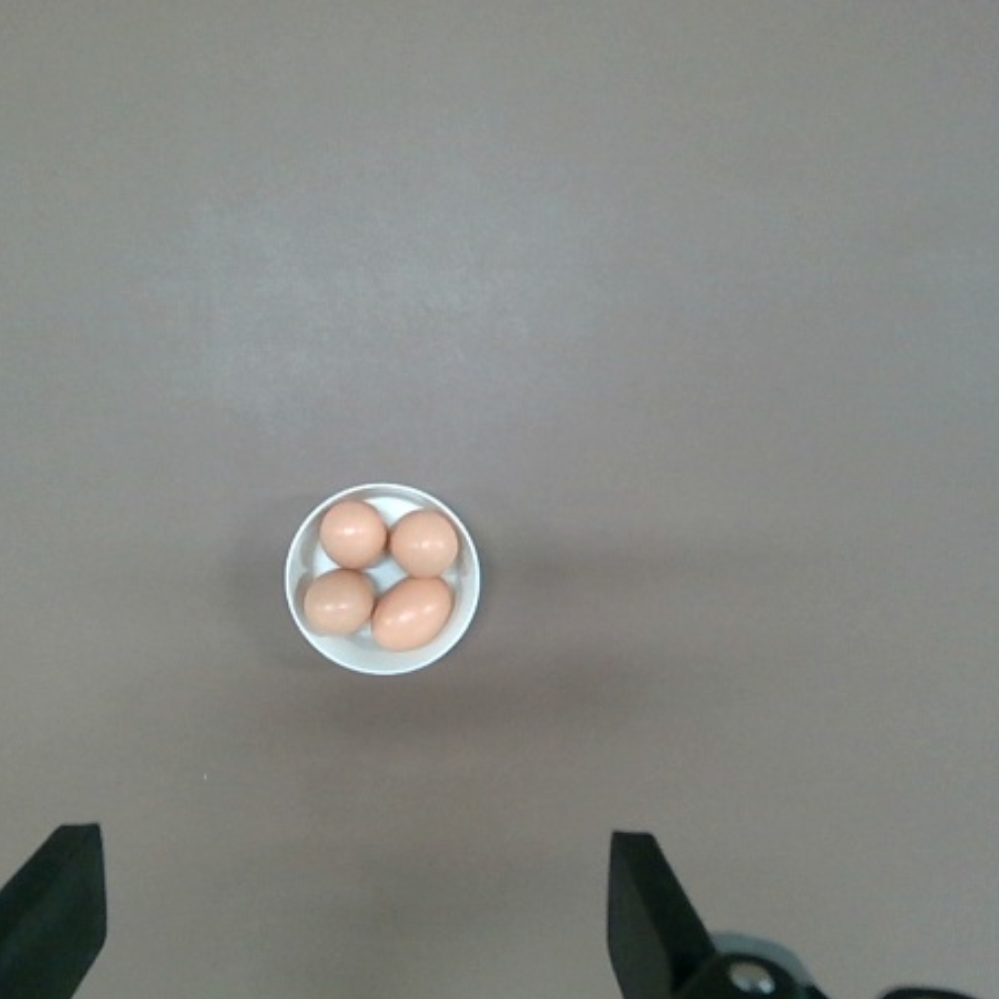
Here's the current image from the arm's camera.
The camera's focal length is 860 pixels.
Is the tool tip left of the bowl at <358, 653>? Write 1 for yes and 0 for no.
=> 0
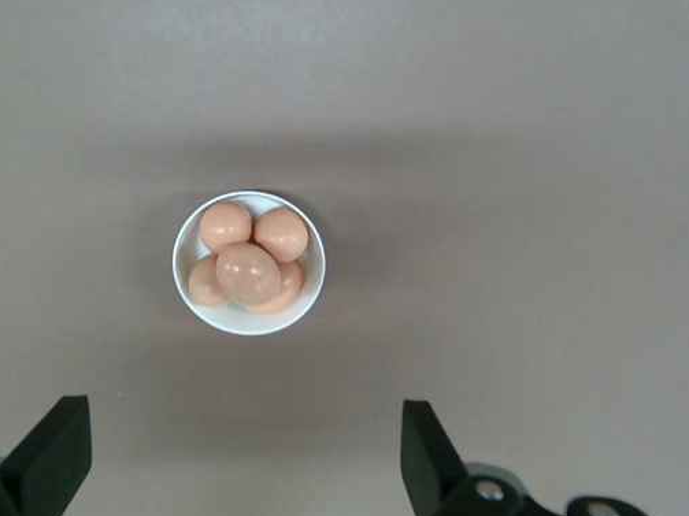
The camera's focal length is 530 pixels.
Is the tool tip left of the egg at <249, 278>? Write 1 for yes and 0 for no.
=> 0
